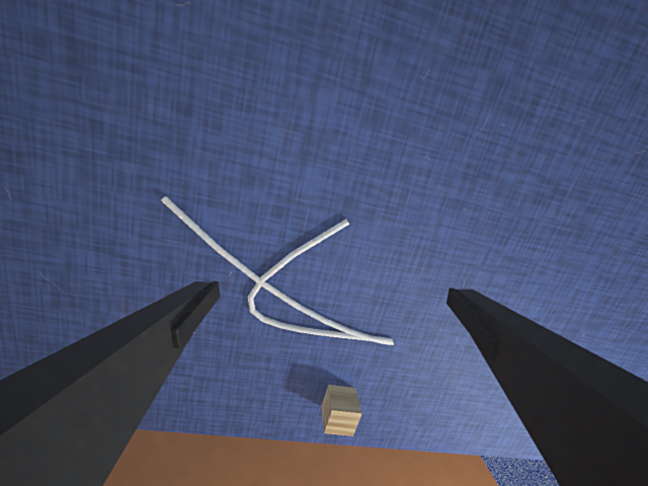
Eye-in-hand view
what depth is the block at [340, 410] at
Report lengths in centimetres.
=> 26.5 cm
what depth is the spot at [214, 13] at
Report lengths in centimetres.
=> 18.2 cm
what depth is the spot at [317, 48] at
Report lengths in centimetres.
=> 19.4 cm
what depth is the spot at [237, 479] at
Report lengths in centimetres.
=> 53.1 cm
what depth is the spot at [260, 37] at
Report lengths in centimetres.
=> 18.9 cm
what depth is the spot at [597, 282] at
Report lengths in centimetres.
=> 28.5 cm
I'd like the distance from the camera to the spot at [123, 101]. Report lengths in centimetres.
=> 19.3 cm
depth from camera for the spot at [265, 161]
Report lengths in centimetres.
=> 21.5 cm
